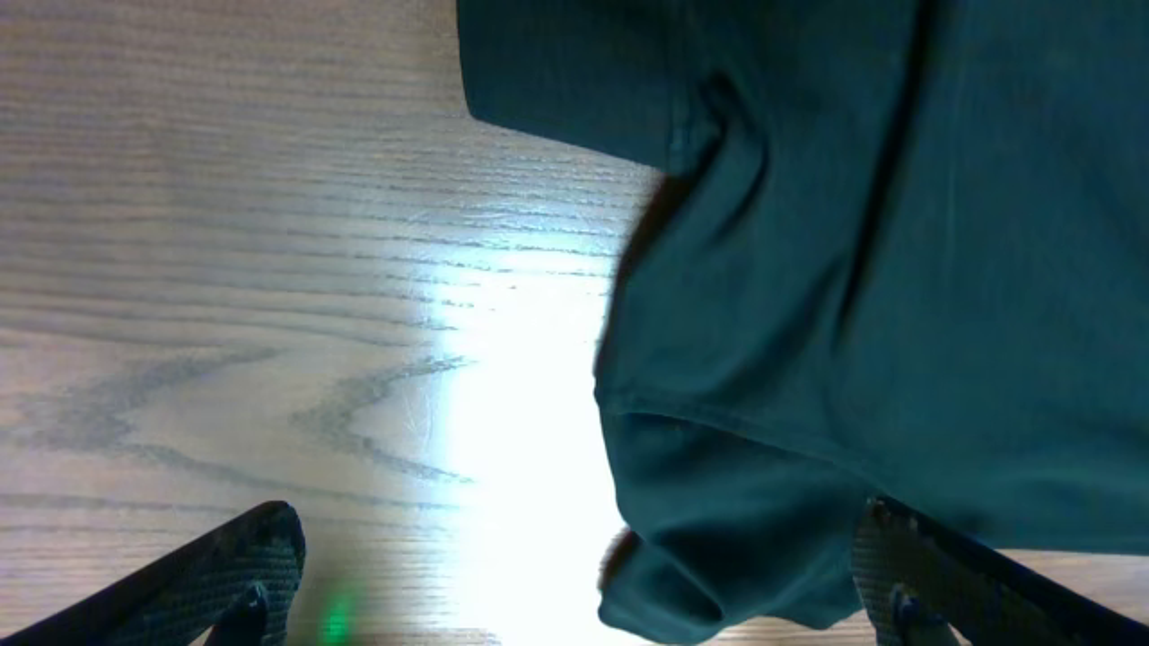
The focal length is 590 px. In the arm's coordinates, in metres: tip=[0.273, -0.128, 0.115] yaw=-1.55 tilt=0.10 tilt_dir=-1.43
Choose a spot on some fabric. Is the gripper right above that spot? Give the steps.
Fabric: at (875, 340)
Where the gripper would land: (541, 266)
Offset right in the image ≈ 0.132 m
Offset up in the image ≈ -0.033 m
Image right, in the arm's axes = (cos(yaw), sin(yaw)) = (cos(-1.55), sin(-1.55)) = (0.021, -1.000)
Image up, in the arm's axes = (-sin(yaw), cos(yaw)) = (1.000, 0.021)
Move = offset right * image right + offset up * image up = 0.132 * (0.021, -1.000) + (-0.033) * (1.000, 0.021) = (-0.030, -0.133) m
Goal = tip + move = (0.273, -0.128) + (-0.030, -0.133) = (0.243, -0.261) m
Distance to move = sqrt((-0.030)^2 + (-0.133)^2) = 0.136 m
Lined up (within 0.02 m)? 0.136 >= 0.02, so no
